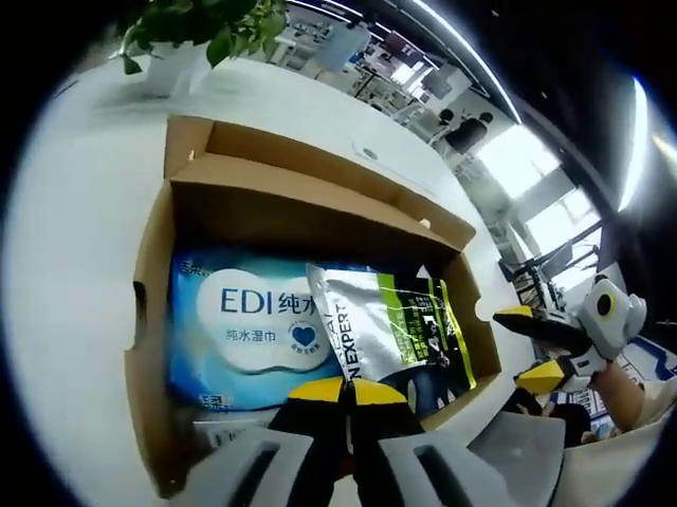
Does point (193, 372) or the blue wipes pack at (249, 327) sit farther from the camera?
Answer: blue wipes pack at (249, 327)
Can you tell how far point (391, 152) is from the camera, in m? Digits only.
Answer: 0.560
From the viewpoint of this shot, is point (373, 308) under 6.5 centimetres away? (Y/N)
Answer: N.
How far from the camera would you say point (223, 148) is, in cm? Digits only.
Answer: 19.5
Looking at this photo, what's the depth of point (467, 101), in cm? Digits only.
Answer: 368.5
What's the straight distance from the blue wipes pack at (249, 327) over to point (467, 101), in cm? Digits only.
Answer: 638.0
